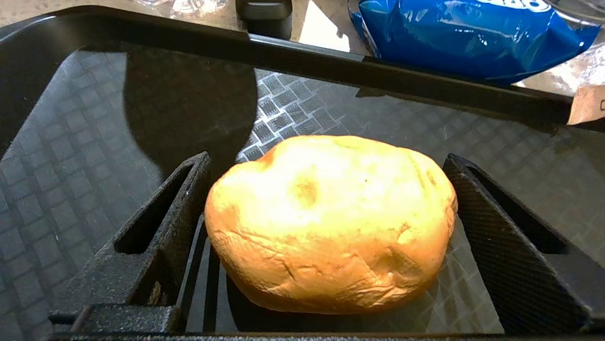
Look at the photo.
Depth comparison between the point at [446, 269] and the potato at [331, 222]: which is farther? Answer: The point at [446, 269].
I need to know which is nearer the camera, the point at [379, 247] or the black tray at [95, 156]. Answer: The point at [379, 247].
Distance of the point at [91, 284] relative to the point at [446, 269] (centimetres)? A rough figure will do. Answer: 13 centimetres.
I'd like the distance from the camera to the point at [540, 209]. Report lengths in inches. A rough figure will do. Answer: 6 inches.
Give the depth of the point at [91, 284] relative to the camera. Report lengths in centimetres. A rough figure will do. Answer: 6 centimetres.
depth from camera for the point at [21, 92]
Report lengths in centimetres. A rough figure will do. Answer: 15 centimetres.
